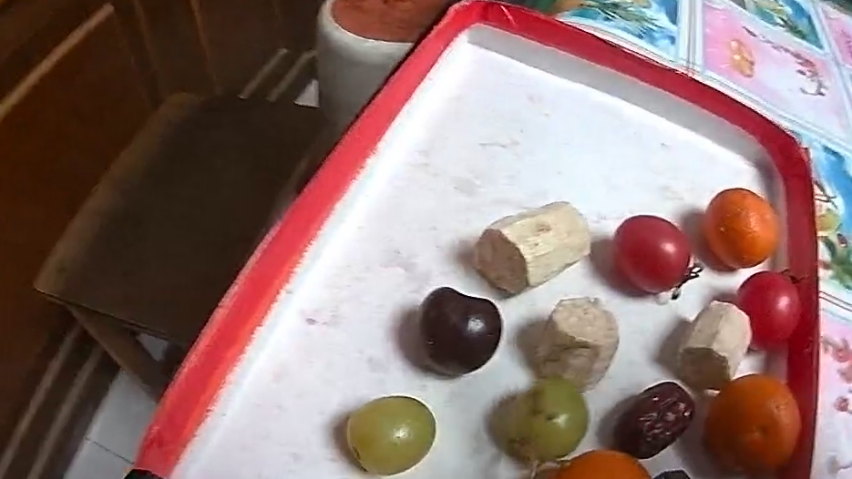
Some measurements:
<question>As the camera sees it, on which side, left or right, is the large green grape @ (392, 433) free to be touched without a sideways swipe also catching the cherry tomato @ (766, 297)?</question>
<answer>left</answer>
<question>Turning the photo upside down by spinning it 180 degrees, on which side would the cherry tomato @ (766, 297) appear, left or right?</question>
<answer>left</answer>
